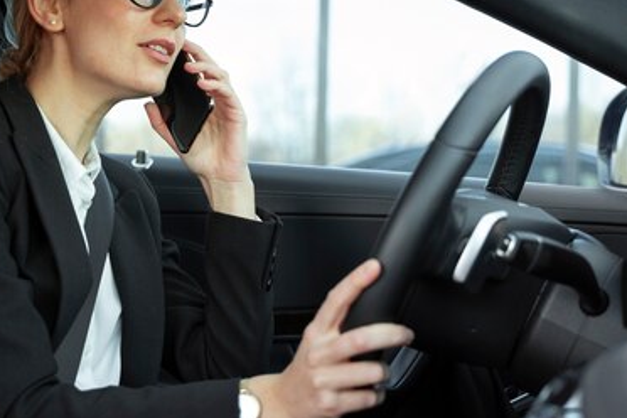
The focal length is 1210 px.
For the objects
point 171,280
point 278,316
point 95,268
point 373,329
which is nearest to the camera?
point 373,329

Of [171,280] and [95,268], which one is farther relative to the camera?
[171,280]

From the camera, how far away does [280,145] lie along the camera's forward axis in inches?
272

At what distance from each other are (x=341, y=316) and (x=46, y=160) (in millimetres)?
478

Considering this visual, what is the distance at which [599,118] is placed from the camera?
2.03m

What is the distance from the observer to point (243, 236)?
158 cm

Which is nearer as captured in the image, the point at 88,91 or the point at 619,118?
the point at 88,91

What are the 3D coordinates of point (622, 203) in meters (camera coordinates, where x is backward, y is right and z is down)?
(-2.08, 0.52, -0.01)

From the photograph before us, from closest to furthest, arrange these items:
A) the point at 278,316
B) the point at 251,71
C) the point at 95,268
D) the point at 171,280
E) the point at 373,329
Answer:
the point at 373,329 → the point at 95,268 → the point at 171,280 → the point at 278,316 → the point at 251,71

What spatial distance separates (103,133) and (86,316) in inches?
184

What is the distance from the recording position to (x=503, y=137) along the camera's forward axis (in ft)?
4.48

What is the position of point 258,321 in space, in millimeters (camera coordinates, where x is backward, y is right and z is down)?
(-1618, -73, 150)

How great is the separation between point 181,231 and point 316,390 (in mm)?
1203

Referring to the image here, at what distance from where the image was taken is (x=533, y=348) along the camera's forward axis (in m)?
1.22

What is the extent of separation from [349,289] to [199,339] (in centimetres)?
63

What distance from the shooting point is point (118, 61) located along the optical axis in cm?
149

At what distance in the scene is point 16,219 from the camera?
138 cm

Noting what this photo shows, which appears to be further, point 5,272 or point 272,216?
point 272,216

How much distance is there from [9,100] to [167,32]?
0.22 m

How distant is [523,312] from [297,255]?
3.48ft

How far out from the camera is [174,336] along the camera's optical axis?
5.71 feet

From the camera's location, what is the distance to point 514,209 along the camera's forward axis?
1210mm

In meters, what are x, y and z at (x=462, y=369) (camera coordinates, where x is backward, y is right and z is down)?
(-1.54, 0.19, 0.20)
